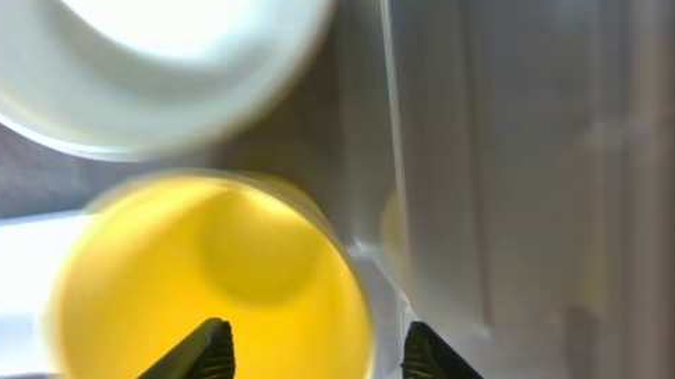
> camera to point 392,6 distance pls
Looking through the camera, point 392,6 is about 18.2 cm away.
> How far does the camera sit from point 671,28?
Relative to the camera, point 671,28 sits at a depth of 18.7 cm.
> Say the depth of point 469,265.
Seen from the camera, point 469,265 lies at a depth of 19.9 cm.
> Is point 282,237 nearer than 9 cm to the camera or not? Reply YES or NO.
NO.
